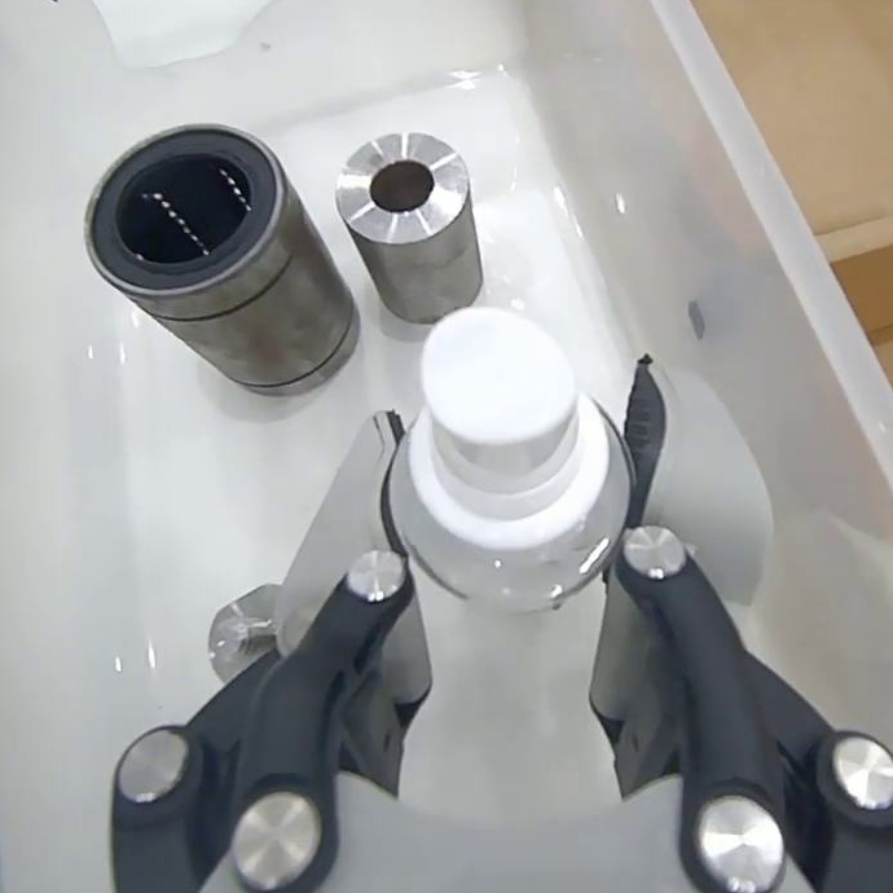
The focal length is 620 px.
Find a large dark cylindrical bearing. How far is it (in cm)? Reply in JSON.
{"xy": [211, 260], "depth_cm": 14.8}
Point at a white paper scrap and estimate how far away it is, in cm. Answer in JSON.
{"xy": [211, 0], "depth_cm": 19.7}
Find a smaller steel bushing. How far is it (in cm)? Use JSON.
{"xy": [410, 225], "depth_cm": 17.2}
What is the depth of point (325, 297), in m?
0.186
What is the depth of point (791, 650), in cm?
15.5
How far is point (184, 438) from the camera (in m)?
0.208
